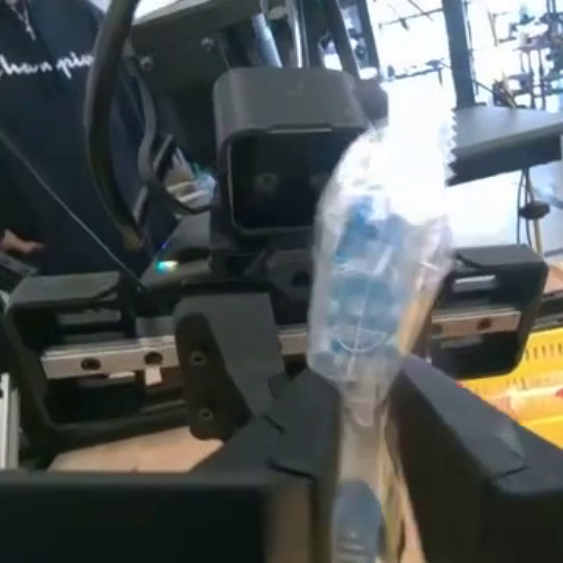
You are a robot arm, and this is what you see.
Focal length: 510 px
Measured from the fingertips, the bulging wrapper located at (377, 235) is 35 mm away.
